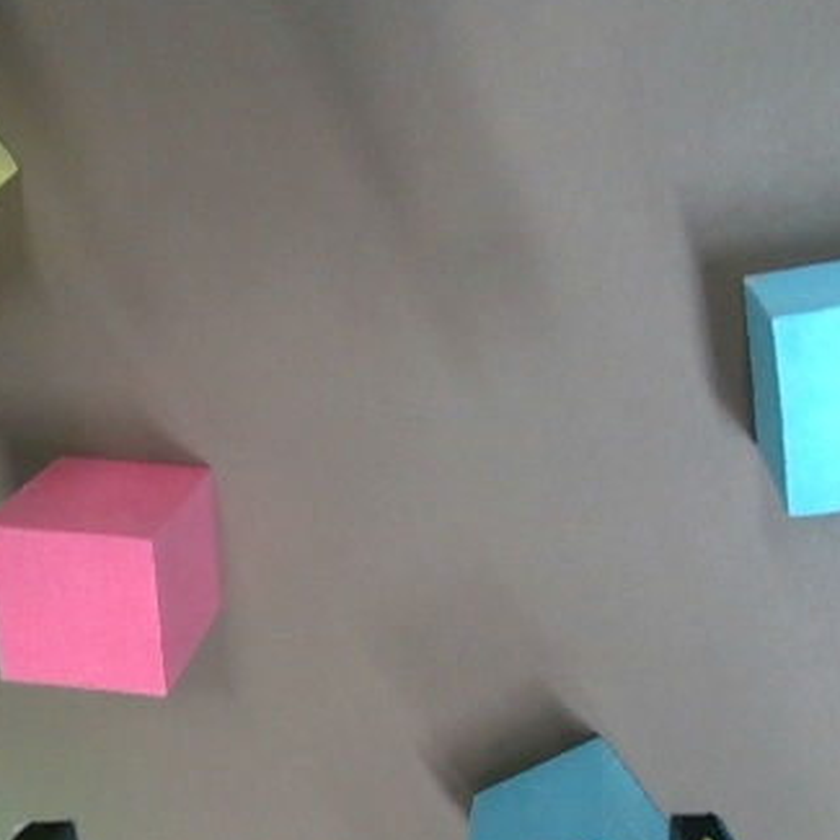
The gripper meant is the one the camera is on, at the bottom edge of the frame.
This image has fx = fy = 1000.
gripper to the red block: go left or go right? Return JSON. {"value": "left"}
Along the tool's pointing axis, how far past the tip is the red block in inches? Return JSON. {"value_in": 6.2}
